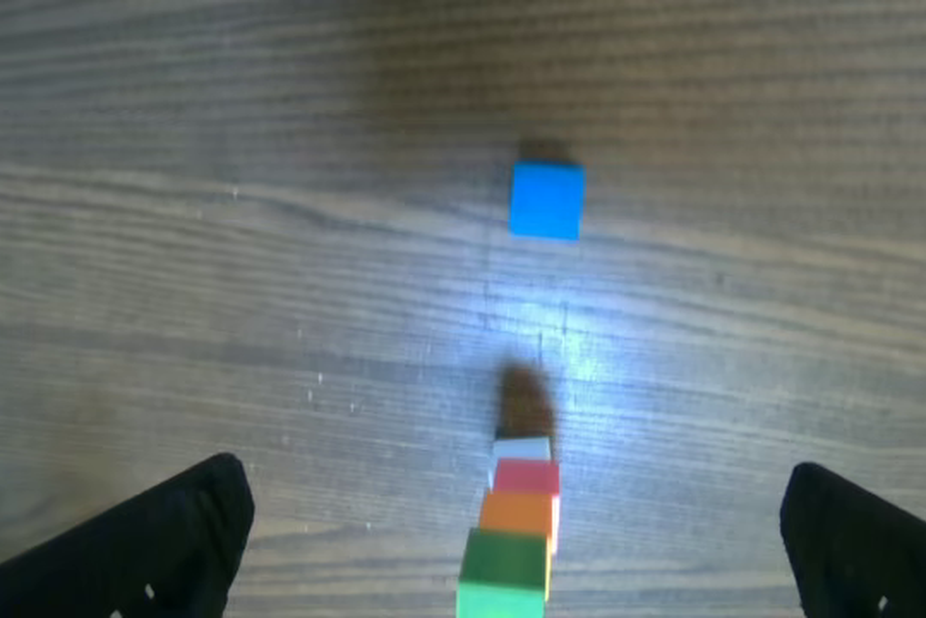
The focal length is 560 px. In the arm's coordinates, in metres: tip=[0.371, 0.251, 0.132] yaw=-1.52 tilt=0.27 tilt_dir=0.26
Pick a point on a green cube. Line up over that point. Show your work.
Green cube: pixel (505, 569)
Spot straight below the gripper: (537, 307)
Error right in the image ≈ -0.005 m
Error up in the image ≈ -0.062 m
Image right, in the arm's axes = (cos(yaw), sin(yaw)) = (cos(-1.52), sin(-1.52)) = (0.051, -0.999)
Image up, in the arm's axes = (-sin(yaw), cos(yaw)) = (0.999, 0.051)
Move = error right × image right + error up × image up = -0.005 × (0.051, -0.999) + (-0.062) × (0.999, 0.051) = (-0.062, 0.002) m
New position = tip + move = (0.371, 0.251) + (-0.062, 0.002) = (0.309, 0.253) m
Distance to move = √((-0.062)² + 0.002²) = 0.062 m
Lined up before moving (within 0.02 m)? 0.062 ≥ 0.02, so no
